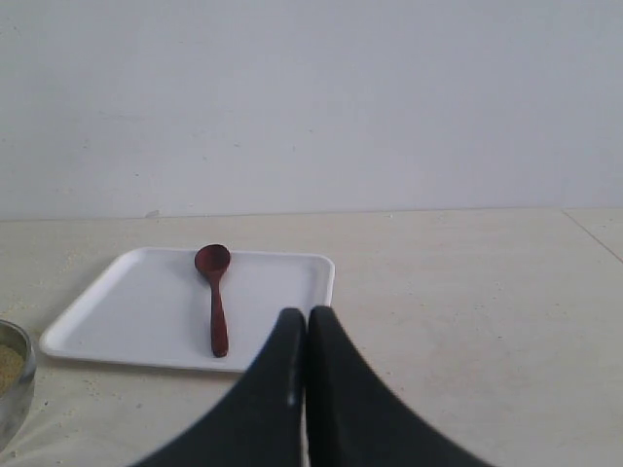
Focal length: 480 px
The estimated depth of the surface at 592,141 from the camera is 65.8 centimeters.
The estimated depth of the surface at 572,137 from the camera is 65.5 centimeters.
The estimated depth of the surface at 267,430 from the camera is 6.7 centimeters.
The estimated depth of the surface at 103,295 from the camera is 52.3 centimeters.
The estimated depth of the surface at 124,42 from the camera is 59.9 centimeters.
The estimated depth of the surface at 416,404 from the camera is 38.0 centimeters.
